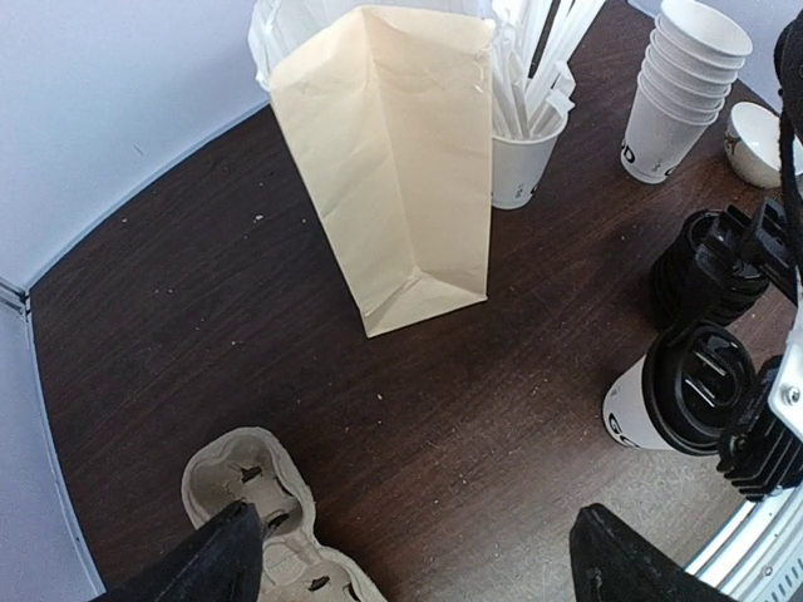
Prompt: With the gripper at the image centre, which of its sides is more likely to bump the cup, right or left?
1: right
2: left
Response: 1

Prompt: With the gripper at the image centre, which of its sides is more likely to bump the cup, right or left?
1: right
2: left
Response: 1

